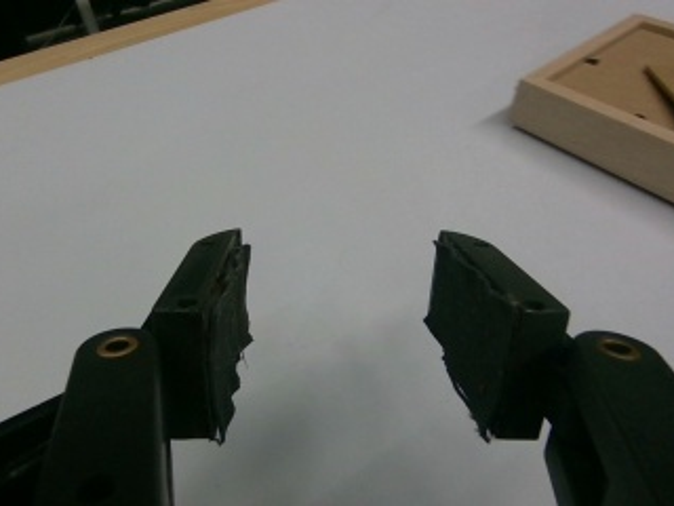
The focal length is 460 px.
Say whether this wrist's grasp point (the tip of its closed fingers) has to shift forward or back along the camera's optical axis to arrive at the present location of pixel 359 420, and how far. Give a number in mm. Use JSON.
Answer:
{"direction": "forward", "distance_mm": 44}

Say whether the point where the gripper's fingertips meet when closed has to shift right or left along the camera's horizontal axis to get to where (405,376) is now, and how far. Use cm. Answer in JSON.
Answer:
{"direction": "right", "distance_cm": 2.5}

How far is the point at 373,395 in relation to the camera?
164mm

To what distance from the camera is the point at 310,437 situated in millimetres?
154

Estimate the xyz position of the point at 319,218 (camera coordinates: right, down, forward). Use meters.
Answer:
(-0.009, -0.017, 0.223)

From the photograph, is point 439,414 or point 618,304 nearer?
point 439,414

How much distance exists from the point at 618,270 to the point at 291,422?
0.497ft

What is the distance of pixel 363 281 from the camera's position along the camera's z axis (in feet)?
0.650

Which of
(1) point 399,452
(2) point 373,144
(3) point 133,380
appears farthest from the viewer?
(2) point 373,144

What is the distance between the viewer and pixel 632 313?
190 millimetres

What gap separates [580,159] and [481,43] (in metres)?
0.139

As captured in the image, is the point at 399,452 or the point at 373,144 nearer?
the point at 399,452

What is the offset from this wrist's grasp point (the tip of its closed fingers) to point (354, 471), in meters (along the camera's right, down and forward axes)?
(0.006, 0.062, 0.033)

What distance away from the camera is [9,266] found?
0.201 metres

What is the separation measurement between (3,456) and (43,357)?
133 millimetres

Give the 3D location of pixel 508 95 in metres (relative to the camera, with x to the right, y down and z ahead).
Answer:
(0.107, -0.098, 0.296)

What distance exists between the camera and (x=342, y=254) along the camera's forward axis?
8.20 inches

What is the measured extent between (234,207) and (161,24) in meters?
0.301

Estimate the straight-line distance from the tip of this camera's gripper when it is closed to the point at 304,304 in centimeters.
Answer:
7.8

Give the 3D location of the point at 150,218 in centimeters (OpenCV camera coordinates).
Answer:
(-9.4, -1.8, 22.3)

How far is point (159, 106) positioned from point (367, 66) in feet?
0.477

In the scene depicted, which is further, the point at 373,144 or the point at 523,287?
the point at 373,144

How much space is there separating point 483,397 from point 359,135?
20.6 cm

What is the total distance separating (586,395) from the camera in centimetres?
6.7

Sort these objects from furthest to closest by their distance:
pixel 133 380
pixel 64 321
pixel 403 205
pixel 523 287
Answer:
pixel 403 205 > pixel 64 321 > pixel 523 287 > pixel 133 380

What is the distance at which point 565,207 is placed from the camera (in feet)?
0.752

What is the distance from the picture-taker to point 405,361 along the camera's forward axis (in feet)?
0.569
